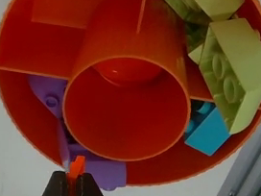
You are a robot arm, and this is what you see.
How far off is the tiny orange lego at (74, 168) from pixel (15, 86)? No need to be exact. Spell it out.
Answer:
four inches
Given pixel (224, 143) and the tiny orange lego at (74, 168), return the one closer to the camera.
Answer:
the tiny orange lego at (74, 168)
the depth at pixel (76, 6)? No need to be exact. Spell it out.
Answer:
ten inches
